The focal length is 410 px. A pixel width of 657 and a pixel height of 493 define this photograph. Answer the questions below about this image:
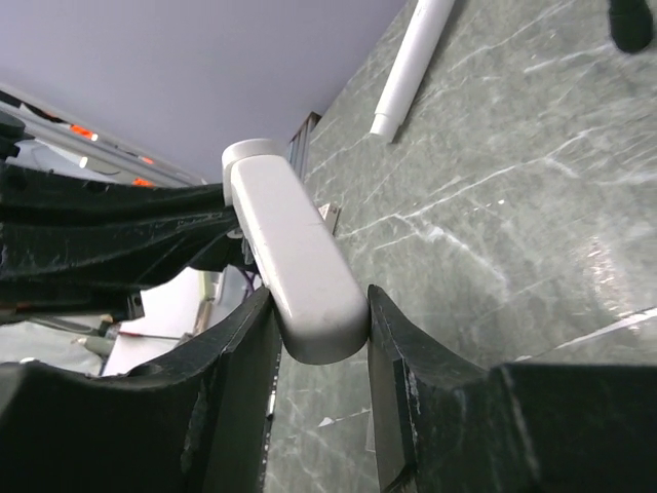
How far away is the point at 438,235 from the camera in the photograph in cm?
30.2

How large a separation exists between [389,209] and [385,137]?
0.082 meters

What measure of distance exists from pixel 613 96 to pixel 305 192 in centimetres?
17.8

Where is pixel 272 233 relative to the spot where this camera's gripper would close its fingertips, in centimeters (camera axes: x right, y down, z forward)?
(-1.8, -2.2, 0.1)

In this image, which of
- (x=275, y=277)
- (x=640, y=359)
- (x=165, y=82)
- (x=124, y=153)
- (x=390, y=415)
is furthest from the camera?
(x=124, y=153)

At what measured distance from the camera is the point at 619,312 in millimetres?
175

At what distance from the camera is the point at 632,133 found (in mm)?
199

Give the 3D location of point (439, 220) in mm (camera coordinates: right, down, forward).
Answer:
(79, -18, 308)

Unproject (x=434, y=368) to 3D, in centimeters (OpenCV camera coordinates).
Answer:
(1.8, 2.3, 7.4)

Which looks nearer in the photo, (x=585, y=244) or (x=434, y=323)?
(x=585, y=244)

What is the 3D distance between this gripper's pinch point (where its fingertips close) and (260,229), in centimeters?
3.3

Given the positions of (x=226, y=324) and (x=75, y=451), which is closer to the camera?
(x=75, y=451)

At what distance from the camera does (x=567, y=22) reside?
0.868 ft

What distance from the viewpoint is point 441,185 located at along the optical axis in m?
0.321

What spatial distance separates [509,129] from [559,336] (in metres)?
0.149

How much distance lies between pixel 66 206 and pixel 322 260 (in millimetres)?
133

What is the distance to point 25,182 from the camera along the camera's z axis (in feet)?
0.585

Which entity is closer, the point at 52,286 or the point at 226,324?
the point at 226,324

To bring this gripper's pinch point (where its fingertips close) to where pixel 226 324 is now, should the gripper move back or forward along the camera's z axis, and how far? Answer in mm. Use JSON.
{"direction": "back", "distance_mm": 46}

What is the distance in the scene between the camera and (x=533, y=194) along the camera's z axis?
0.782 ft

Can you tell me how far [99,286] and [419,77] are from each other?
340 mm

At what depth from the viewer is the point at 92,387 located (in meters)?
0.042

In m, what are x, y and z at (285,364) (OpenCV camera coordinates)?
(-0.057, 0.137, 0.460)

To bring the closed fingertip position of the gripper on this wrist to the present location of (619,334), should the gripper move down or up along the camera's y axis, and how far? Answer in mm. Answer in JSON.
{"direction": "down", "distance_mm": 20}

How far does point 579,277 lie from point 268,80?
0.618 meters

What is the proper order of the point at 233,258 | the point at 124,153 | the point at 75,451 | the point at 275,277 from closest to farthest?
the point at 75,451 → the point at 275,277 → the point at 233,258 → the point at 124,153

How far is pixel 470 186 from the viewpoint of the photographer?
291 millimetres
